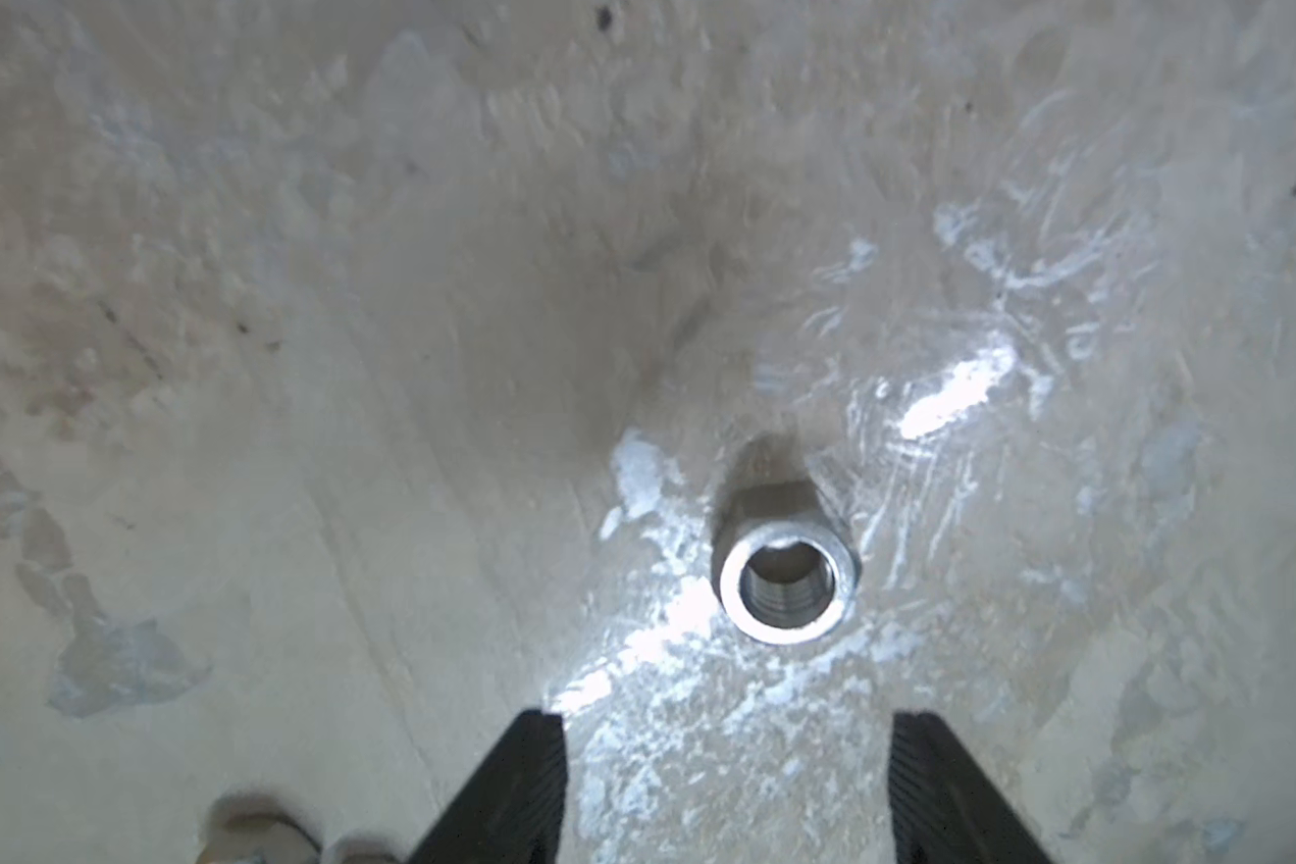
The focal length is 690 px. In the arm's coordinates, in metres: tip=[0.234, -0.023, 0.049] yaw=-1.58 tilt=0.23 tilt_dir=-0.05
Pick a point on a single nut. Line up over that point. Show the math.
Single nut: pixel (781, 582)
Spot straight below the gripper: (730, 631)
Error right in the image: about 0.010 m
Error up in the image: about 0.004 m
Image right, in the arm's axes = (cos(yaw), sin(yaw)) = (cos(-1.58), sin(-1.58)) = (-0.009, -1.000)
Image up, in the arm's axes = (-sin(yaw), cos(yaw)) = (1.000, -0.009)
Move = error right * image right + error up * image up = 0.010 * (-0.009, -1.000) + 0.004 * (1.000, -0.009) = (0.004, -0.010) m
New position = tip + move = (0.234, -0.023) + (0.004, -0.010) = (0.238, -0.033) m
Distance to move = sqrt(0.004^2 + (-0.010)^2) = 0.011 m
Lined up before the move (within 0.02 m)? 0.011 < 0.02, so yes
